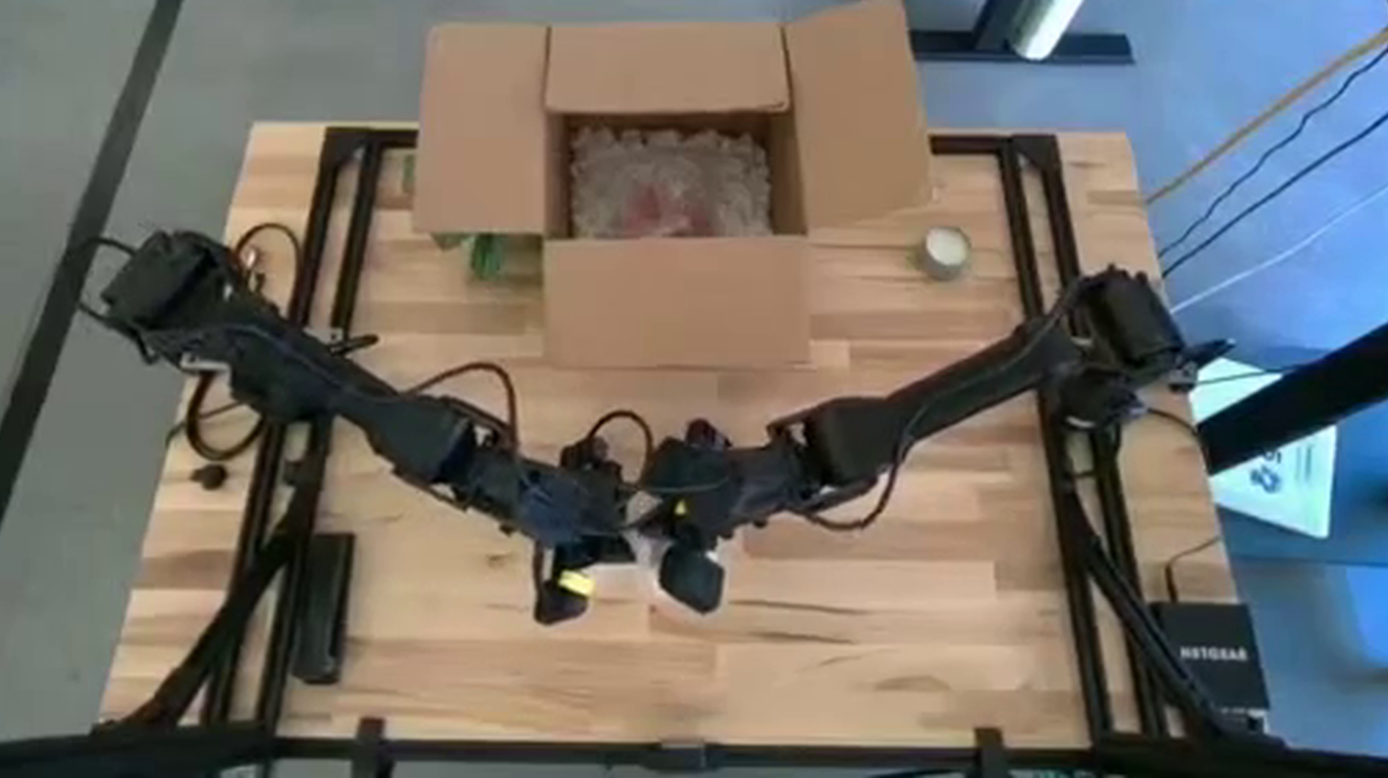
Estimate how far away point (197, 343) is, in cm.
67.4
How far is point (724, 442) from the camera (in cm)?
88.7
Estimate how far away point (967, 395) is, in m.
0.687
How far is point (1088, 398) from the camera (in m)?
0.903
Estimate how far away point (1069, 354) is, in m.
0.657
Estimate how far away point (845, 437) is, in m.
0.725
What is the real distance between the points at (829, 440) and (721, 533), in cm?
16.5
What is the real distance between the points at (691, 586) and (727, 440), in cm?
16.8
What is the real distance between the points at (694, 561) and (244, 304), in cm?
42.9
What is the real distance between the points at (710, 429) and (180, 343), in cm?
47.2
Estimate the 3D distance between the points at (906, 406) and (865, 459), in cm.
5.4
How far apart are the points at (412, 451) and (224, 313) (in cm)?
18.1
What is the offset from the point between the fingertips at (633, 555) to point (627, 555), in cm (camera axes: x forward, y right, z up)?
-1.5, -0.5, 0.5
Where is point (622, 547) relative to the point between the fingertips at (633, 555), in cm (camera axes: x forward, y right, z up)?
-1.9, -1.0, 1.4
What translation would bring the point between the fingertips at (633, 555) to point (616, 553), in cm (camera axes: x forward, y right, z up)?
-3.0, -1.5, 1.2
